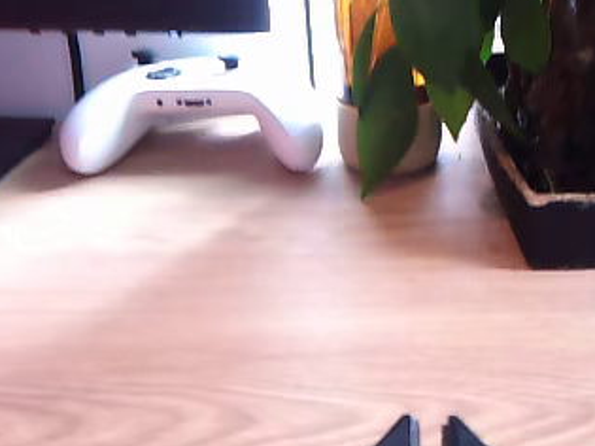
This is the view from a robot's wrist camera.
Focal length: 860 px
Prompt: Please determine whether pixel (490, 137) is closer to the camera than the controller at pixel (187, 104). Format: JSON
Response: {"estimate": true}

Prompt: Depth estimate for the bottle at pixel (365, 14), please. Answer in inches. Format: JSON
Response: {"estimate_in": 17.8}

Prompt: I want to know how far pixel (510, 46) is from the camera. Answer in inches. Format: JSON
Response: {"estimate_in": 15.8}

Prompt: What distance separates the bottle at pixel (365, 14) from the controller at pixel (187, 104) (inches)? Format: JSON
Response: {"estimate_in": 5.6}

